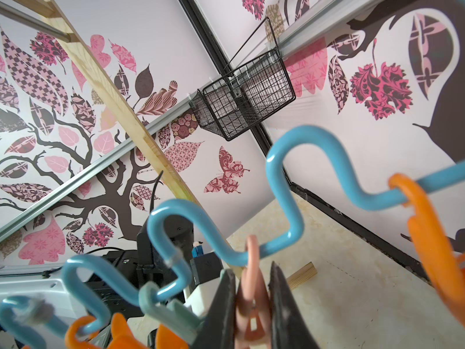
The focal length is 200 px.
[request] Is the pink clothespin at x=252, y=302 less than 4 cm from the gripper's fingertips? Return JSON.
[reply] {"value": true}
